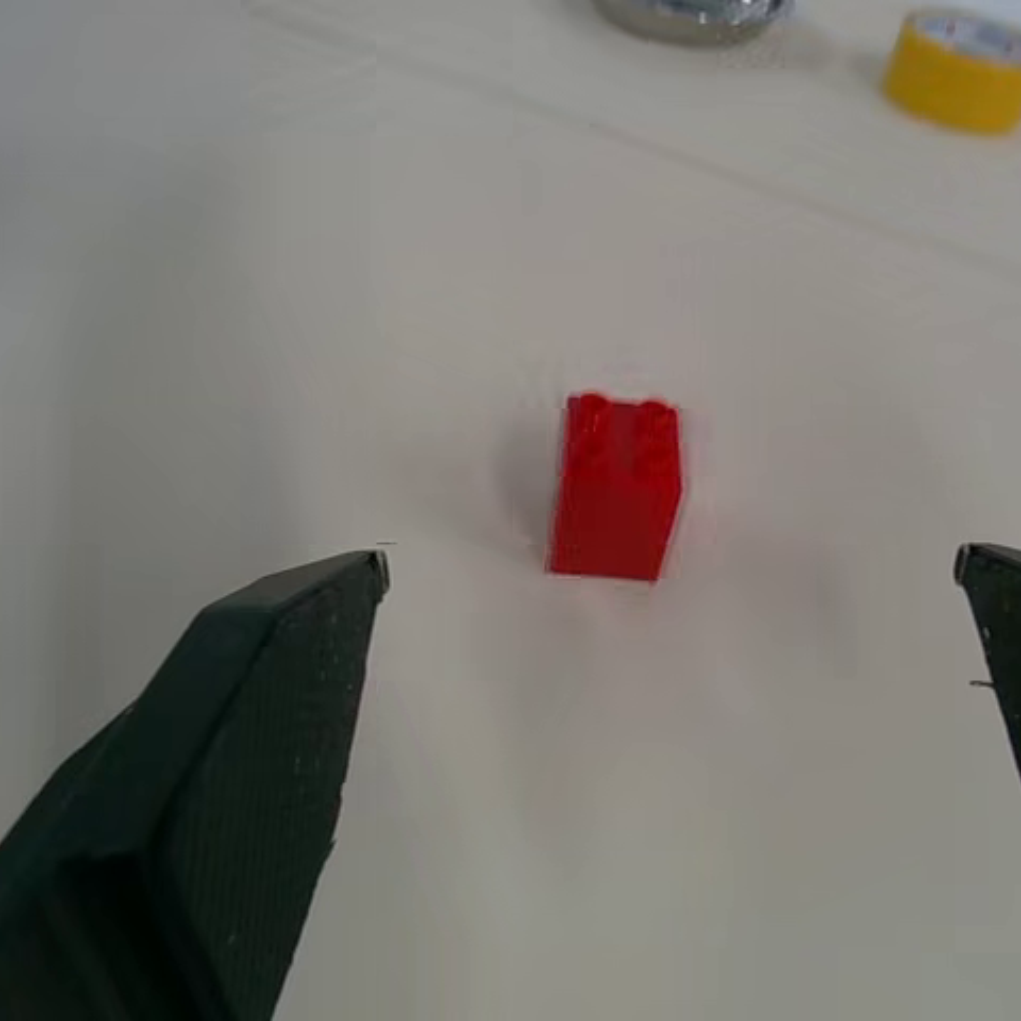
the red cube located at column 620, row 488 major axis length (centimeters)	4.6
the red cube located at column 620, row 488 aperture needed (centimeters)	2.9
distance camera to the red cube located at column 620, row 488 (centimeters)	19.9
